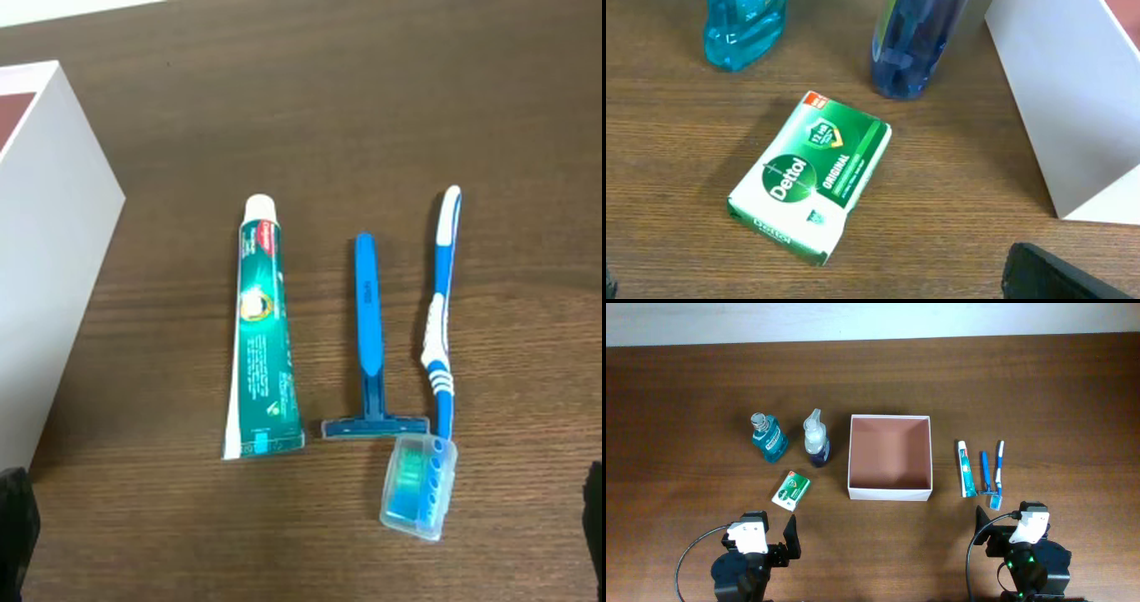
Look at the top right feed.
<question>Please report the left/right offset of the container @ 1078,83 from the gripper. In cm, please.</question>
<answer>Estimate: 15.1 centimetres to the right.</answer>
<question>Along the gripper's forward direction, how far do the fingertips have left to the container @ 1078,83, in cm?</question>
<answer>Estimated 14.9 centimetres.</answer>
